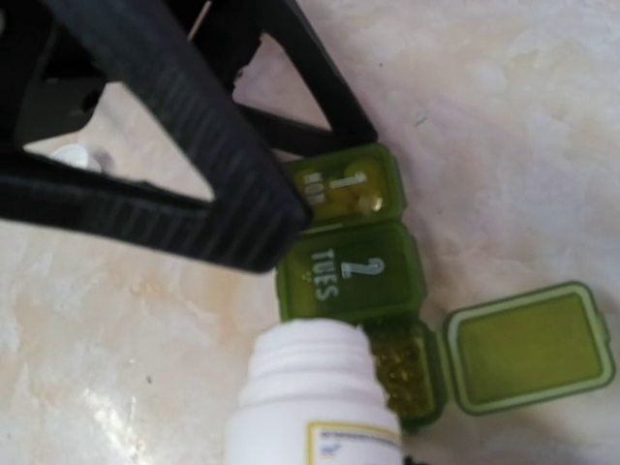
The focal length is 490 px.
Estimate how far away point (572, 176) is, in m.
0.16
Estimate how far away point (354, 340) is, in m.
0.09
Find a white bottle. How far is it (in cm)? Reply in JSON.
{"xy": [313, 409], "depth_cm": 7.8}
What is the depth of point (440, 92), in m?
0.19
